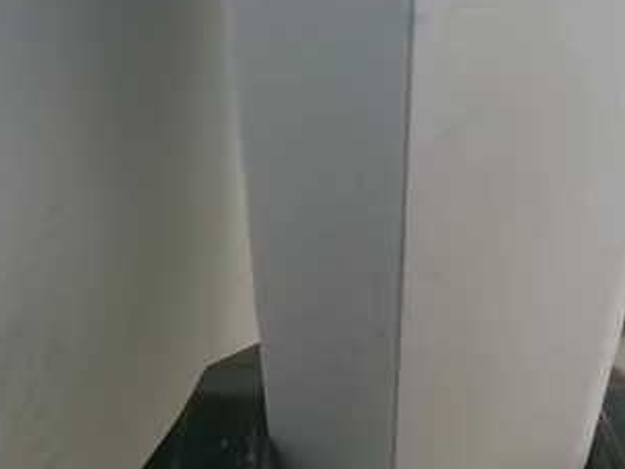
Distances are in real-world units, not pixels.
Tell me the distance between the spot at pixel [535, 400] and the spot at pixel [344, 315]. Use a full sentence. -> Between the spot at pixel [535, 400] and the spot at pixel [344, 315], the distance is 17 millimetres.
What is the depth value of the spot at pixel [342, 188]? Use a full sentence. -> Measured from the camera, the spot at pixel [342, 188] is 57 millimetres away.
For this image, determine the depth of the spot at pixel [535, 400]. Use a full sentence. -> The range from the camera to the spot at pixel [535, 400] is 63 millimetres.
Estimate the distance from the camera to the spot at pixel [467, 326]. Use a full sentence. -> As far as I can tell, the spot at pixel [467, 326] is 60 millimetres from the camera.
